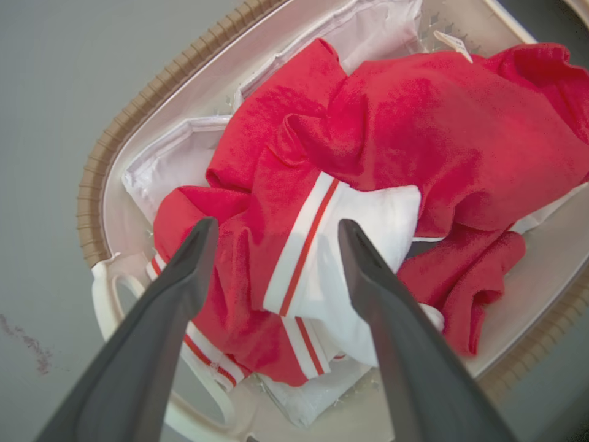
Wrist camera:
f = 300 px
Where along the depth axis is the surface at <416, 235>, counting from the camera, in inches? 7.5 in
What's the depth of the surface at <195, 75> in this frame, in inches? 6.7 in
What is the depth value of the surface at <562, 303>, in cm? 16.0 cm
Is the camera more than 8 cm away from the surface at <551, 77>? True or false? True
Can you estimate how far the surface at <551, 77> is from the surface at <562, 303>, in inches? 5.4 in
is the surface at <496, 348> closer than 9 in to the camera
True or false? True
